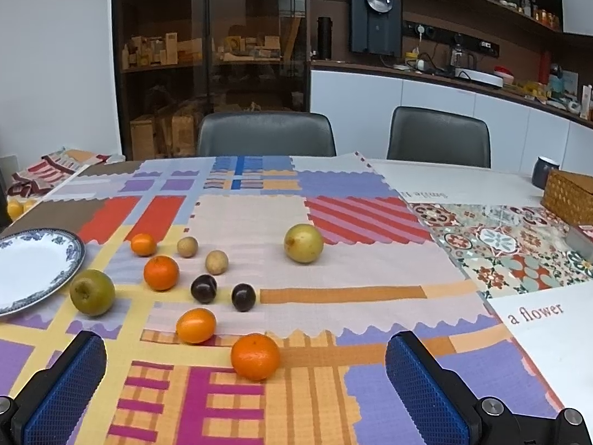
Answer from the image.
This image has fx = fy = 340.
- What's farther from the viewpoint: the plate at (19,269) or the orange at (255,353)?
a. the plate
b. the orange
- a.
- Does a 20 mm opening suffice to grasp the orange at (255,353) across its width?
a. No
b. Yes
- a.
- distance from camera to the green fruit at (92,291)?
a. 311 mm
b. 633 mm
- a.
